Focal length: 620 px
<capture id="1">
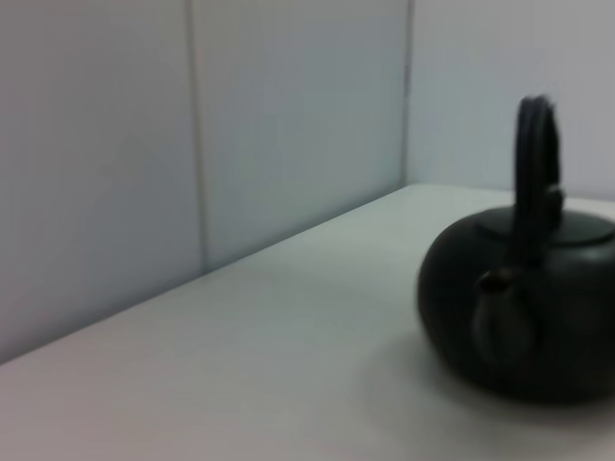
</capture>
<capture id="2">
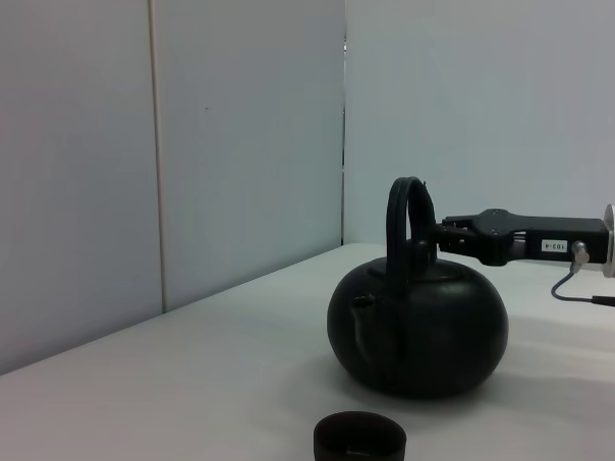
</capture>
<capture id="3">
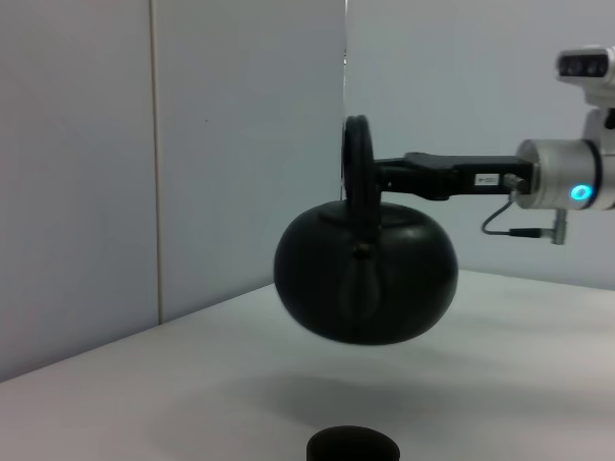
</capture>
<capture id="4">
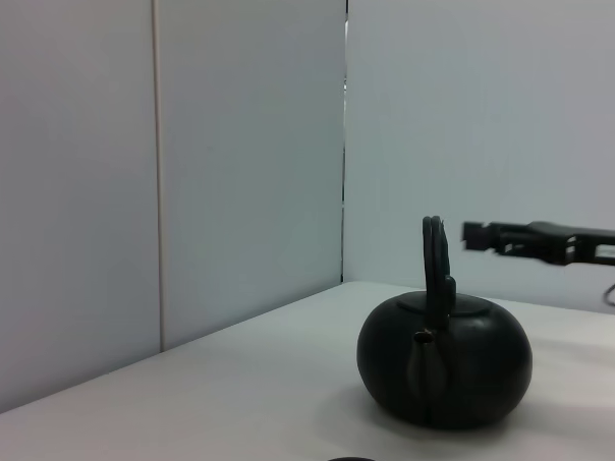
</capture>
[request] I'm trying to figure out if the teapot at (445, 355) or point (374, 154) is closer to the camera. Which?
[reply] Going with the teapot at (445, 355).
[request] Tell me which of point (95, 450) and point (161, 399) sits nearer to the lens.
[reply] It looks like point (95, 450) is nearer.
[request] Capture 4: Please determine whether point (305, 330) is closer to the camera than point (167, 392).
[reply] no
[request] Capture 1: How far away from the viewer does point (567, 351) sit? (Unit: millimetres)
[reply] 299 millimetres, roughly.
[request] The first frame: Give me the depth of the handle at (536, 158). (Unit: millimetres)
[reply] The depth is 303 millimetres.
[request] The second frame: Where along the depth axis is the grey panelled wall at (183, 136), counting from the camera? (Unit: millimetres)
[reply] I'd say 643 millimetres.
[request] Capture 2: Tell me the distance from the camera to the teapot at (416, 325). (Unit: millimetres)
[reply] Estimated at 411 millimetres.
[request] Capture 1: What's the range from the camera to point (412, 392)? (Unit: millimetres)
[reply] The camera is 350 millimetres from point (412, 392).
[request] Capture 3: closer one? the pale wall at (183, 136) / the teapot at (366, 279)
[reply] That would be the teapot.
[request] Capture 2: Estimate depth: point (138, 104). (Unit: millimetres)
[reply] 585 millimetres, roughly.
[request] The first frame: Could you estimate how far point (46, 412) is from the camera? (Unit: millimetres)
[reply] Estimated at 341 millimetres.
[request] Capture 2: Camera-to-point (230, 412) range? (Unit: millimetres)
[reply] Somewhere near 429 millimetres.
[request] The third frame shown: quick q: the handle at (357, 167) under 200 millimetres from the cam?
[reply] no
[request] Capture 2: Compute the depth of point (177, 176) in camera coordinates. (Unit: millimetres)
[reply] I'd estimate 640 millimetres.
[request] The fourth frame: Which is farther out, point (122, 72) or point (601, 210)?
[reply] Point (601, 210) is further.
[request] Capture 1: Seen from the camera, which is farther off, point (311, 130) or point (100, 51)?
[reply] Point (311, 130) lies farther out.
